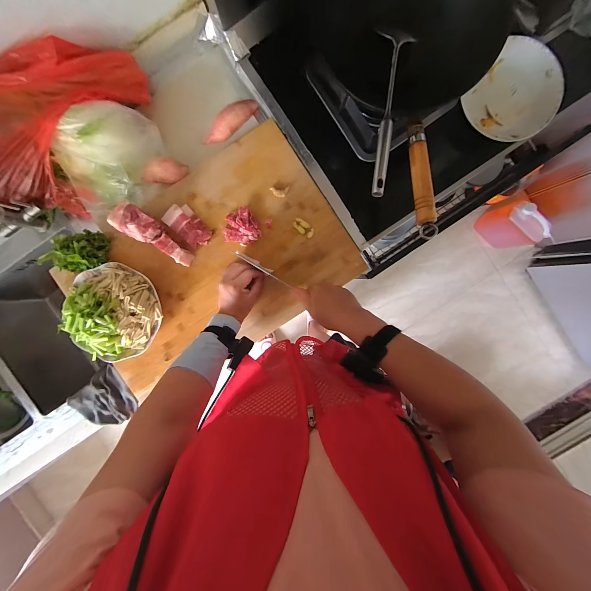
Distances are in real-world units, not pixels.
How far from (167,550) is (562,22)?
1067mm

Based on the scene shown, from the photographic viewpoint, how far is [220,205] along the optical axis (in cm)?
54.0

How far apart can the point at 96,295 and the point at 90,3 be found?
1.587 ft

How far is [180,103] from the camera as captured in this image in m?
0.551

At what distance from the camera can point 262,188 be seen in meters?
0.536

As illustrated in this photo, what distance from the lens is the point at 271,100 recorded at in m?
0.539

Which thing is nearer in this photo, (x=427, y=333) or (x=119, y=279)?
(x=119, y=279)

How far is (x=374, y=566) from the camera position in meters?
0.161

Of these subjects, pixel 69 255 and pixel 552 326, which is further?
pixel 552 326

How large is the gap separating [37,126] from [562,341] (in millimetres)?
2203

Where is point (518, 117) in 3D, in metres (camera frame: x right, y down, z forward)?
(0.469, -0.373, 0.522)

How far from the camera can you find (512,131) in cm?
51.7

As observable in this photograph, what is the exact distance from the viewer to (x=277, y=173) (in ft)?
1.731

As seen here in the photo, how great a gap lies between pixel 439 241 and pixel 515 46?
0.844 metres

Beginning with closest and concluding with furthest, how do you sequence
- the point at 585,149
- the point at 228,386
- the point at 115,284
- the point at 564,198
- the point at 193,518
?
the point at 193,518 → the point at 228,386 → the point at 115,284 → the point at 585,149 → the point at 564,198

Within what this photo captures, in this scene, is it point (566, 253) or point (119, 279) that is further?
point (566, 253)

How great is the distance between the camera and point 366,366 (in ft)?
1.351

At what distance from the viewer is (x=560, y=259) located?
128.4cm

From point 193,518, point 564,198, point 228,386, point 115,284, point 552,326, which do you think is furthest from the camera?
point 552,326

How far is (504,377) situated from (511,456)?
4.770 ft

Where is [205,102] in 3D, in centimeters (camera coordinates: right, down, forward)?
(-20.1, -43.2, 55.6)

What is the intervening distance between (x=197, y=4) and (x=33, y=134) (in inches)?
15.86

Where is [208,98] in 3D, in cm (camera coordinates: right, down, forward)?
(-19.4, -44.0, 55.4)
